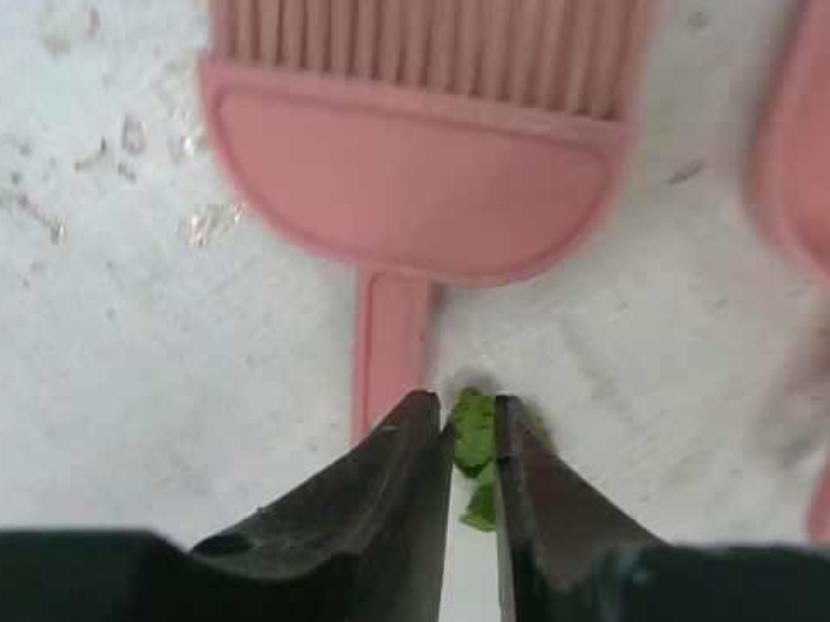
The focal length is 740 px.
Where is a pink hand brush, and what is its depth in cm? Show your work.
Location: (422, 65)
Edge pixels: (225, 170), (623, 170)
Span in the image = 623 - 225 = 398 px
Actual span ≈ 12.1 cm
Depth = focal length * actual span / span in the image = 740 * 12.1 / 398 = 22.5 cm
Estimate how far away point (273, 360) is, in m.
0.243
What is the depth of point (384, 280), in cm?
23.8
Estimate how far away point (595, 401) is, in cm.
25.5
